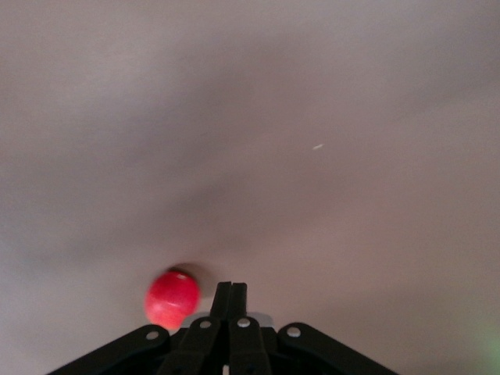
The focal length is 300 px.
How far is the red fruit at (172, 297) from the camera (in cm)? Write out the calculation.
True size ≈ 7.7 cm
Endpoints: (150, 320), (192, 278)
Apparent size = √((192 − 150)² + (320 − 278)²) = 59 px
Depth = focal length × true size ÷ apparent size = 300 × 7.7 ÷ 59 = 39.2 cm
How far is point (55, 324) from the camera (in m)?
0.549
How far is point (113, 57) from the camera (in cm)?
30.5
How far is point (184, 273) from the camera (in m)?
0.448
